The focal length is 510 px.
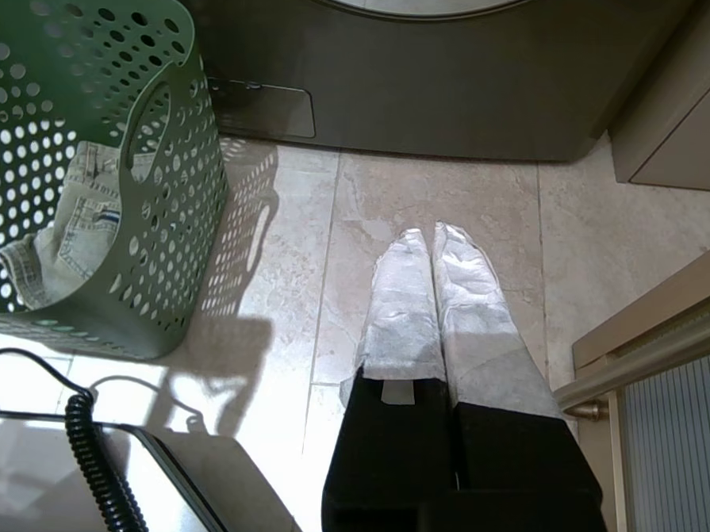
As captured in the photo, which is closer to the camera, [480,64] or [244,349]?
[480,64]

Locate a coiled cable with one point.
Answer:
[92, 453]

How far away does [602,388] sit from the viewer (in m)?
0.484

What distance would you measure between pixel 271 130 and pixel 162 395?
16.54 inches

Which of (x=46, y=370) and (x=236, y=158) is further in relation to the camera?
(x=236, y=158)

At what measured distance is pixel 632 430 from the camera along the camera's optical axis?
54.0cm

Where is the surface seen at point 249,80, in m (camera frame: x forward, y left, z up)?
(0.711, 0.145, 0.257)

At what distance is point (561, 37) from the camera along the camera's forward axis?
0.579 metres

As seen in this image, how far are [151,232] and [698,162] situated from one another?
30.05 inches

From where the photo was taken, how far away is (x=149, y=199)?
0.509 metres

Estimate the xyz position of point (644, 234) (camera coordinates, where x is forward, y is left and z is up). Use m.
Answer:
(0.781, -0.459, 0.051)

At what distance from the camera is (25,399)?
0.694 m

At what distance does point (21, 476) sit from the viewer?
1.401 feet

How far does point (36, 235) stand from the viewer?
699 mm

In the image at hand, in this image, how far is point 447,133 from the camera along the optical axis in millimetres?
763

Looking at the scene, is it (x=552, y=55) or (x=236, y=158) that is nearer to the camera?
(x=552, y=55)

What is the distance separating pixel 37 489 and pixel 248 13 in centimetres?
52.6

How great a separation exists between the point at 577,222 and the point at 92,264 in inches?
27.76

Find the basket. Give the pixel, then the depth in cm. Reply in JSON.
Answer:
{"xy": [178, 174], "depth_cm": 57.3}
